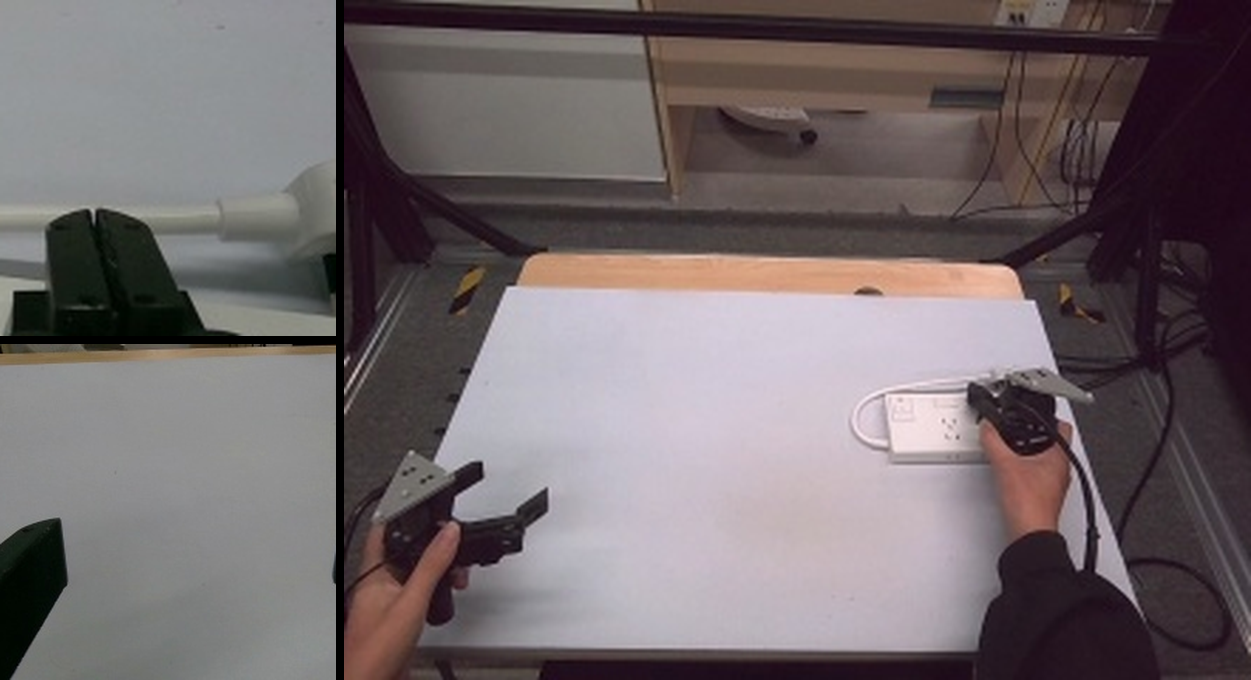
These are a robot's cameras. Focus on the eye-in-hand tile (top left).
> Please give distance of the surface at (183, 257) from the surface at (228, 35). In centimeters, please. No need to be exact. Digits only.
12
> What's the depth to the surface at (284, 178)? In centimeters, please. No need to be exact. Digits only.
18
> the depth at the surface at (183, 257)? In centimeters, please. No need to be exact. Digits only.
16
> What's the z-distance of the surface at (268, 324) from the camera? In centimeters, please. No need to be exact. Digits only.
12
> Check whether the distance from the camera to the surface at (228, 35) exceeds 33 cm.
No.
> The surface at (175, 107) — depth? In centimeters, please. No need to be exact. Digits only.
21
